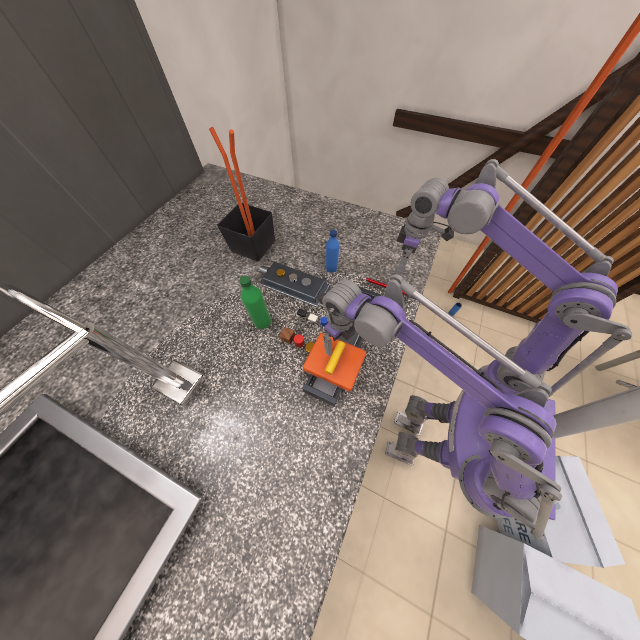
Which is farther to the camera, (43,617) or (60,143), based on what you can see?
(60,143)

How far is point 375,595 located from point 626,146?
2403 mm

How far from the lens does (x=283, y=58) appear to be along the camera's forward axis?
1.932 meters

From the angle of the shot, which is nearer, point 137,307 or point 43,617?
point 43,617

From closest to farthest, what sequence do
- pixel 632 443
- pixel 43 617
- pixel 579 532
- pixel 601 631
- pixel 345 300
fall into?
pixel 345 300 < pixel 43 617 < pixel 601 631 < pixel 579 532 < pixel 632 443

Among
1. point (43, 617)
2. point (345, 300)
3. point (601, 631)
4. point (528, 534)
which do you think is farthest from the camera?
point (528, 534)

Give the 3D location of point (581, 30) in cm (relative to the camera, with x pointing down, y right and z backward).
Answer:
(-152.3, 137.6, -129.0)

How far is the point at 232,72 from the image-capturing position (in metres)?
1.589

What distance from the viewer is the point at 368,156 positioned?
2.238 meters

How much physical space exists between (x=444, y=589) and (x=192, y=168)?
2687 mm

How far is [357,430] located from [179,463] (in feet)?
1.847

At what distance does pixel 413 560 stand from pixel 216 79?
9.838 ft

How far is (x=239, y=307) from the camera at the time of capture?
1.038 metres

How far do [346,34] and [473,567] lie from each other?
131.60 inches

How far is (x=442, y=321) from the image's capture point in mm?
2034

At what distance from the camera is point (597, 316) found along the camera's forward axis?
510 mm

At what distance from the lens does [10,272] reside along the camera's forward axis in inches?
36.80

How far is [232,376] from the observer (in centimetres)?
89.0

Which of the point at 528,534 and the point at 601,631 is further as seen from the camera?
the point at 528,534

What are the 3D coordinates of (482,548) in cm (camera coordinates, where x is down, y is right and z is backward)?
(120.3, 85.6, -129.1)

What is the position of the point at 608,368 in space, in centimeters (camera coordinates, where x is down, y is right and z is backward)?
(34.1, 202.9, -172.4)

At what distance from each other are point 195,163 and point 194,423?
58.08 inches

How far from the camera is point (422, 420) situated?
130.3 cm
